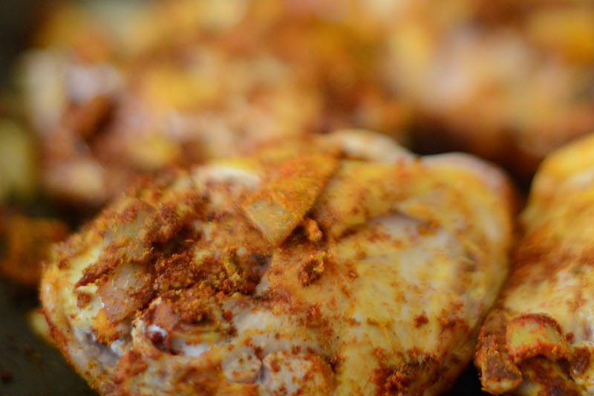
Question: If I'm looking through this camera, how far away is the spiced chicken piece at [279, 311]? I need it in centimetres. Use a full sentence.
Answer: The estimated depth of the spiced chicken piece at [279, 311] from the camera is 34.6 cm.

